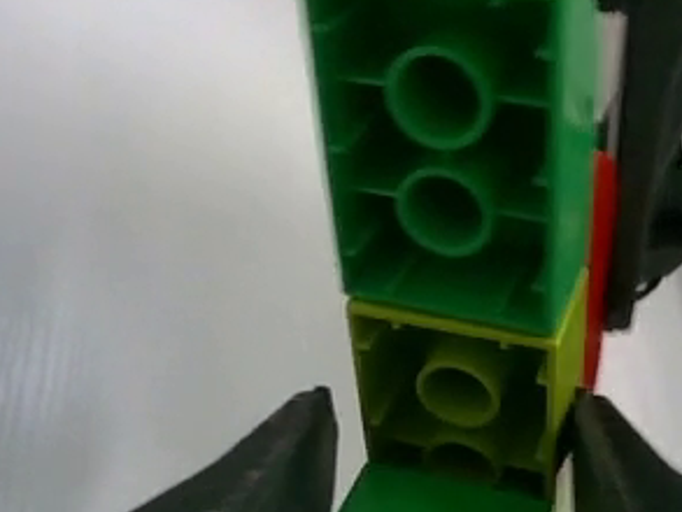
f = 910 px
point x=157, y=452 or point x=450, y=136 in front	point x=450, y=136
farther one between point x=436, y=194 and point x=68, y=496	point x=68, y=496
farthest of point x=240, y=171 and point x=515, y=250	point x=240, y=171
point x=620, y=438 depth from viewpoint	11 cm
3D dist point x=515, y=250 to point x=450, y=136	2 cm
